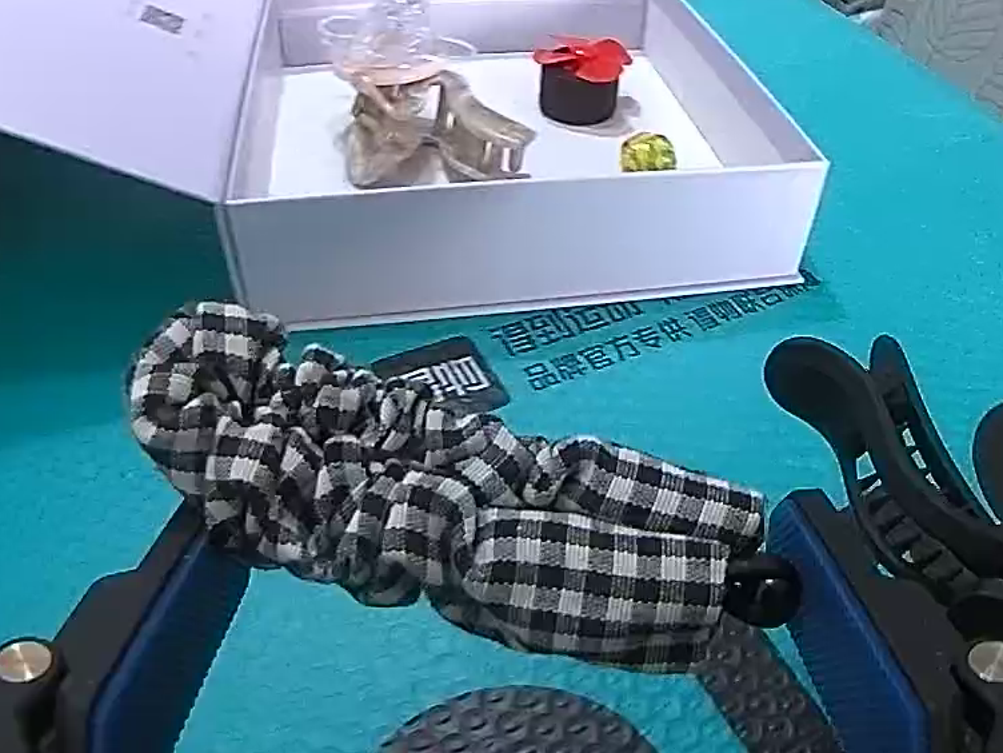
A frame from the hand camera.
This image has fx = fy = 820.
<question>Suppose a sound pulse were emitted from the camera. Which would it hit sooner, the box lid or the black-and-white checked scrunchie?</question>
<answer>the black-and-white checked scrunchie</answer>
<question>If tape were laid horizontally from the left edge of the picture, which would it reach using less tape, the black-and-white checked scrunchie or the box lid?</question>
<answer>the box lid</answer>
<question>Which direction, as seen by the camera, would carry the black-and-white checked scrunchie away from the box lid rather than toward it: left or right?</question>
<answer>right</answer>
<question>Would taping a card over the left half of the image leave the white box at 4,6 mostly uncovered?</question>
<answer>no</answer>
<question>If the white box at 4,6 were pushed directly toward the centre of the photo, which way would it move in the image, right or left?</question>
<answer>right</answer>
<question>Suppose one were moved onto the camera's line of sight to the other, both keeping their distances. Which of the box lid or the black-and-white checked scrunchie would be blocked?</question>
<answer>the box lid</answer>
